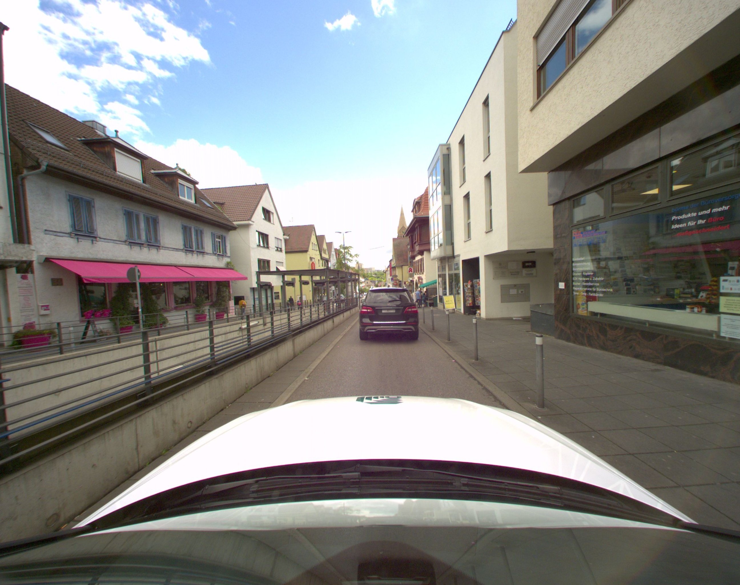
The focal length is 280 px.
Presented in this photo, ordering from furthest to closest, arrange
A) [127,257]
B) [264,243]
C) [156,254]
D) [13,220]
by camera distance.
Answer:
[264,243] > [156,254] > [127,257] > [13,220]

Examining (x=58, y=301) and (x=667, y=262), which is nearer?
(x=667, y=262)

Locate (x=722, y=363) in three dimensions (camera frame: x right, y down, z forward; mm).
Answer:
(4767, 988, 3801)

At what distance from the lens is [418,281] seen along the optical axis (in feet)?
107

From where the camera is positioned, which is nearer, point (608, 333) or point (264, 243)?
point (608, 333)

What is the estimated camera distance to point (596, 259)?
6.61 m

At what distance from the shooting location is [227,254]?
72.5ft

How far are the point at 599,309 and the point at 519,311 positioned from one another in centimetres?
672

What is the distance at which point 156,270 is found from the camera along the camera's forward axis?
14.3 meters

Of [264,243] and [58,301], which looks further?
[264,243]

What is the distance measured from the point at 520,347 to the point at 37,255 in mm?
15098

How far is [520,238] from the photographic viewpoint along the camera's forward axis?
10168 mm

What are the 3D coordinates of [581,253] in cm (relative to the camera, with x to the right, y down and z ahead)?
(508, -91, 681)

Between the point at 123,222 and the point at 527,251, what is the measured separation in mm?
18554

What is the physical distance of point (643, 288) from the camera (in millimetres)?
6411

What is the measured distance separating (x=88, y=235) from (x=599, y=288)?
18.1 meters

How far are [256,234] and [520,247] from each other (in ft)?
77.8

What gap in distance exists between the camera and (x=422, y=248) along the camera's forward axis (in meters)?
28.5

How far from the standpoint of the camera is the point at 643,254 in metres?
6.66

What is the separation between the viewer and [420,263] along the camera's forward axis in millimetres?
30962

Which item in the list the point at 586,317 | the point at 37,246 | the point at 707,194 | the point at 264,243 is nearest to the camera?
the point at 707,194

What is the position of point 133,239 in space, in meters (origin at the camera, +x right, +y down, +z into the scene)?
(-11.98, -2.52, 13.75)

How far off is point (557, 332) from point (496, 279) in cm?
544
